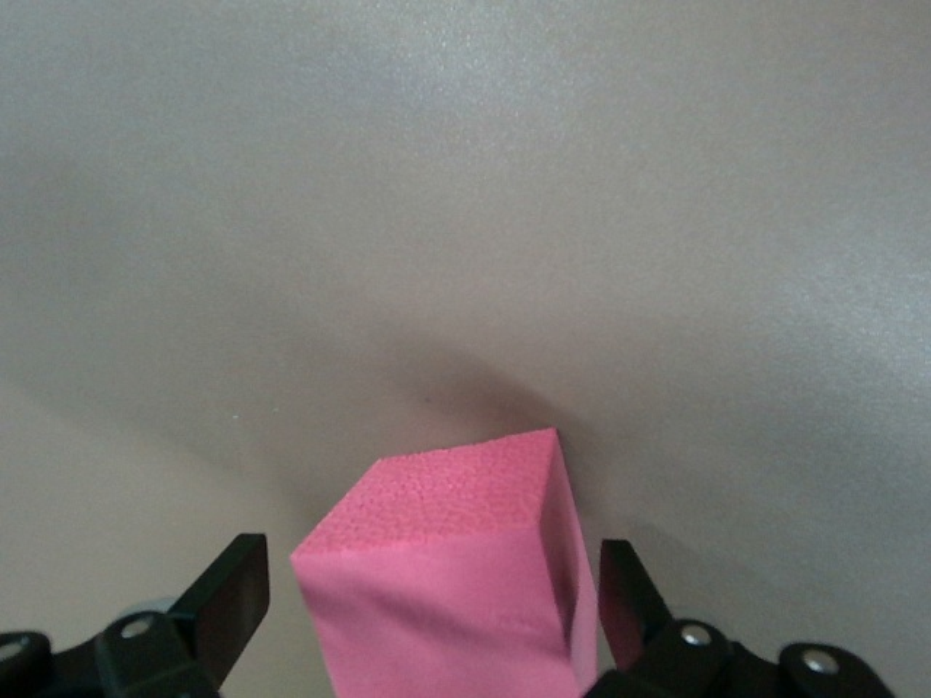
(1) please estimate depth for the pink cube
Give it in millimeters. No need to be exact. Reply in plain English.
Solution: Close to 123 millimeters.
(2) How much do the fingers need to go left or right to get in line with the pink cube? Give it in millimeters. No need to be exact. Reply in plain English.
Solution: About 5 millimeters to the right.
